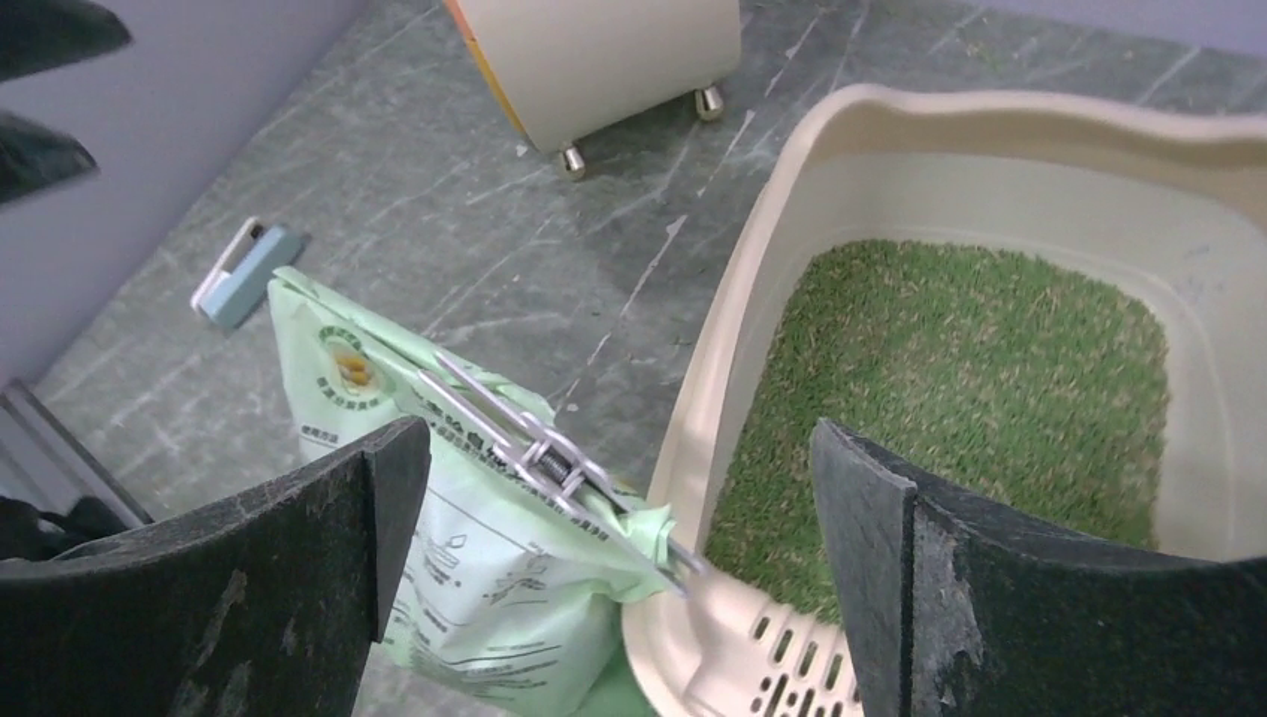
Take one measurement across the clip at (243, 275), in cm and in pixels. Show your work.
Real size ≈ 10.4 cm
Opposite edges: (210, 320), (281, 225)
Size in the image = √((281 − 210)² + (320 − 225)²) = 119 px
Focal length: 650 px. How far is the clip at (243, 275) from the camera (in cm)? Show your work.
Distance from the camera = focal length × real size ÷ size in the image = 650 × 10.4 ÷ 119 = 56.8 cm
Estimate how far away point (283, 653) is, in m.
0.09
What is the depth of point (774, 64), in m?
0.56
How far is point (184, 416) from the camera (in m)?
0.57
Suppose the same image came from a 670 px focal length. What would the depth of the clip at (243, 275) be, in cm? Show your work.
Distance from the camera = focal length × real size ÷ size in the image = 670 × 10.4 ÷ 119 = 58.6 cm
